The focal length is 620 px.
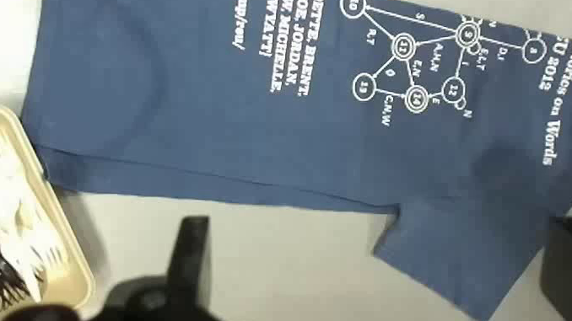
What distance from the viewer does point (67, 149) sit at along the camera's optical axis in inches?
23.85

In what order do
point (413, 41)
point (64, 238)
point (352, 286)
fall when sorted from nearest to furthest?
point (64, 238)
point (413, 41)
point (352, 286)

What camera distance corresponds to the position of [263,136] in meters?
0.65

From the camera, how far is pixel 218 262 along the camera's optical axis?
67.2 centimetres

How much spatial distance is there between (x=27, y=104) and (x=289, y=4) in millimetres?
278

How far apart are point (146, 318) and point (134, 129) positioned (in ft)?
1.74

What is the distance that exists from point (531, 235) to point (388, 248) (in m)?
0.17

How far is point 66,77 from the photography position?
1.957 feet

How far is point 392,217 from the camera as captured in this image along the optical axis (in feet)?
2.29

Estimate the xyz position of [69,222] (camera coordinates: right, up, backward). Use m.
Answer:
(-0.225, -0.065, -0.634)

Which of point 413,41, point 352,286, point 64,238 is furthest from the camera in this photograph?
point 352,286

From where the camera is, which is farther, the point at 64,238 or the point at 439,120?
the point at 439,120

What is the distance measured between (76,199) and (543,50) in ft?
1.72

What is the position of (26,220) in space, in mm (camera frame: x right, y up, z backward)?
(-263, -61, -614)

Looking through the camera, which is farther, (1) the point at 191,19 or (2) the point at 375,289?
(2) the point at 375,289

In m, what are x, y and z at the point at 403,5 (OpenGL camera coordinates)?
(0.120, 0.160, -0.643)

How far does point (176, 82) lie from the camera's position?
620mm

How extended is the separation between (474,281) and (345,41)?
322 millimetres

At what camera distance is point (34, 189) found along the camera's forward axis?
1.990 ft

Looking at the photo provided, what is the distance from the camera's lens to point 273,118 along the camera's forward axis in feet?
2.12

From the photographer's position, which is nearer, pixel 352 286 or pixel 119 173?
pixel 119 173

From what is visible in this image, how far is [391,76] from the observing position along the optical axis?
0.66 metres

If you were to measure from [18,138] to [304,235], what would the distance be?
1.024ft
